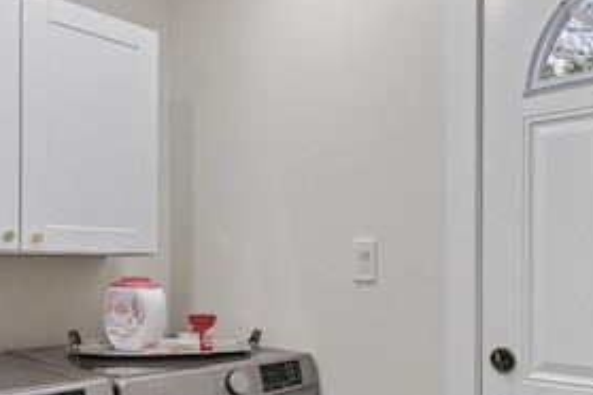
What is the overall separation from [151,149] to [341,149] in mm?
652

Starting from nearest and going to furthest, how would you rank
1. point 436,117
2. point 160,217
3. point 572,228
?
point 572,228, point 436,117, point 160,217

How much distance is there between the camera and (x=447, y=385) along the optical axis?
1.66m

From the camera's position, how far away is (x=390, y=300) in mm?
1820

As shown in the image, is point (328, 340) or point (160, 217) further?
point (160, 217)

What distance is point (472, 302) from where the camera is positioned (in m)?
1.62

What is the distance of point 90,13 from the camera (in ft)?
6.79

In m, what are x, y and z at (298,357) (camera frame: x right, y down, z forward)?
(0.01, 0.50, 1.94)

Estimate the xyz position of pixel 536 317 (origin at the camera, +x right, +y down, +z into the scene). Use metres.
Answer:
(0.58, 0.29, 1.53)

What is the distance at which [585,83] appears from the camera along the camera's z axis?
1511mm

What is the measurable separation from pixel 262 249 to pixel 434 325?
2.30 feet

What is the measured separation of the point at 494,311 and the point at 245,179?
1019 millimetres

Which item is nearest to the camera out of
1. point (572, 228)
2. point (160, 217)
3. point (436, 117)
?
point (572, 228)

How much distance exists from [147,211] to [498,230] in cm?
114

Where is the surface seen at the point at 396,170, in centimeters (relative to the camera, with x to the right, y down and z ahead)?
(28, -7, 184)

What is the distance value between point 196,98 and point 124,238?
2.23 ft

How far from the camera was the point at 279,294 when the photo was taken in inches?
83.5

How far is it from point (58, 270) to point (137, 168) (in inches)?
18.7

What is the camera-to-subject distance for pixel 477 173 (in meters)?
1.65

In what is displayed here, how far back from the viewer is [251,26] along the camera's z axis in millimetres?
2330

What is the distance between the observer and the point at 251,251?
2.23m

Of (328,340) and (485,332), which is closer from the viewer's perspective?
(485,332)

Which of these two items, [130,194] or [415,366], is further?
[130,194]
